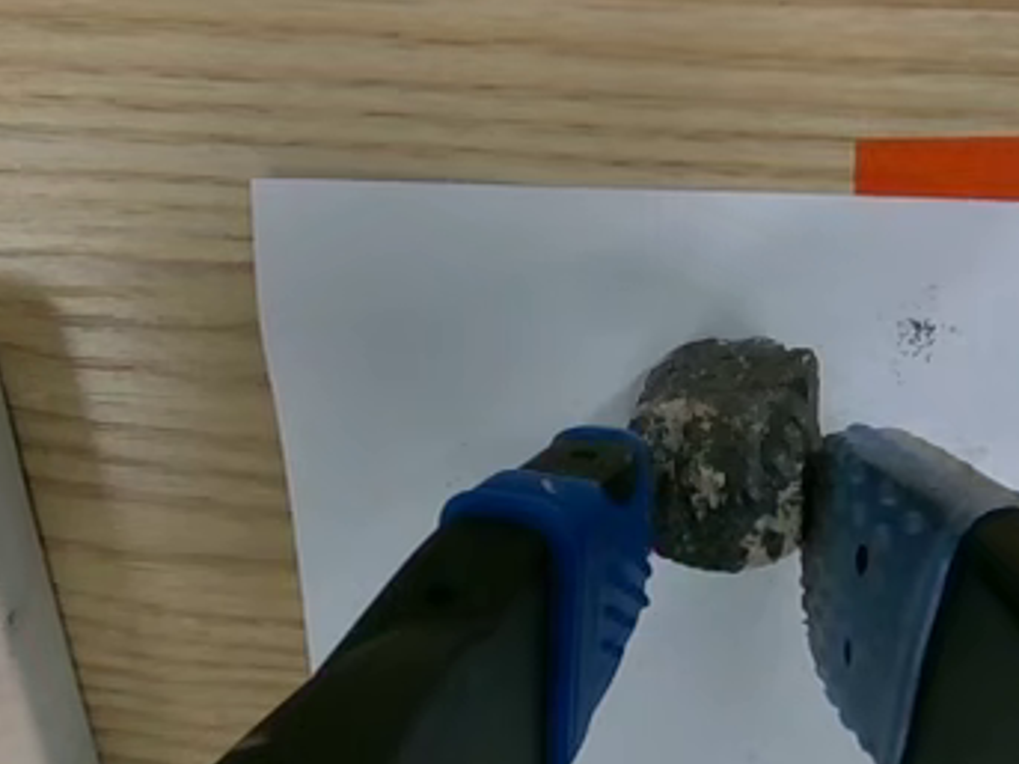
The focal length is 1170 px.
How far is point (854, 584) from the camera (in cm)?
13.2
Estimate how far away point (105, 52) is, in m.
0.12
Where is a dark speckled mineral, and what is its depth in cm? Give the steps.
Location: (729, 408)
Edge pixels: (652, 454), (809, 454)
Apparent size = 809 - 652 = 157 px
True size ≈ 1.9 cm
Distance from the camera = focal length × true size / apparent size = 1170 × 1.9 / 157 = 14.2 cm
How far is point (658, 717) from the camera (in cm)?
15.0
